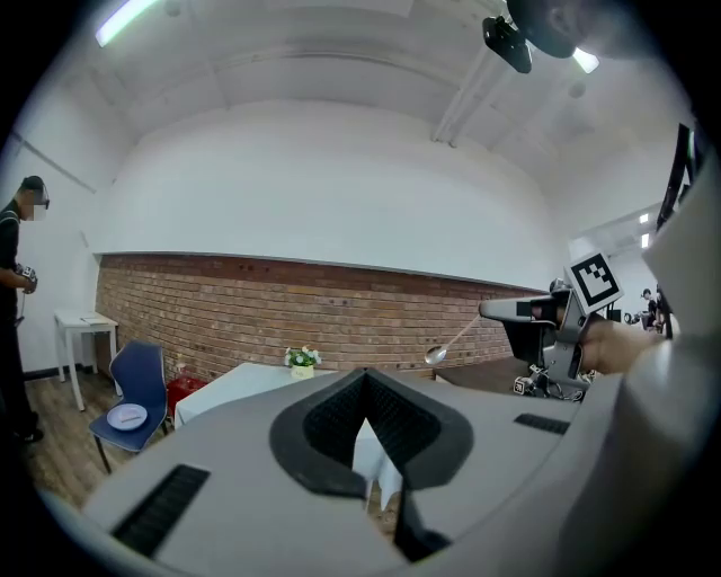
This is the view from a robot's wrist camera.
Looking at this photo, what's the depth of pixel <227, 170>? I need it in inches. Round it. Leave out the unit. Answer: 36
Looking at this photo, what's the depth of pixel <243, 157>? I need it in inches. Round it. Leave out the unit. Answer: 37
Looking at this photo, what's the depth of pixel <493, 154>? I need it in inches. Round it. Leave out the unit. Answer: 55
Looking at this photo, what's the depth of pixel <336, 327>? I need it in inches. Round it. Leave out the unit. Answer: 41
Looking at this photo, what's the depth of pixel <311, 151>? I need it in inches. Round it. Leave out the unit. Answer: 40
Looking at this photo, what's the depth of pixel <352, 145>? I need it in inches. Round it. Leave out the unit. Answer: 42
